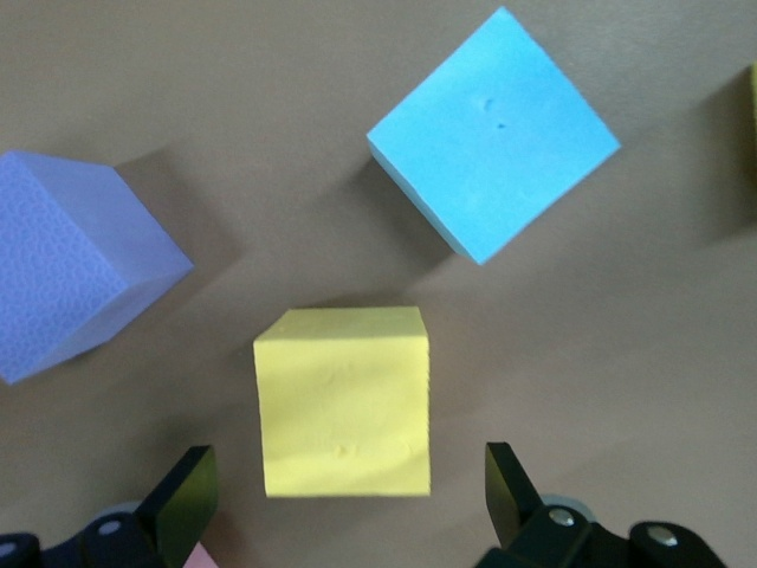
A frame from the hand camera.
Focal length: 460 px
Which way and how far, horizontally and vertically, to line the fingers up with the pale yellow block at (343, 372)? Roughly is fine. Don't use digits.

Zero centimetres to the left and three centimetres up.

Is the separation between the blue block at (490, 141) and the tool tip below 5 centimetres? Answer yes or no.

No.

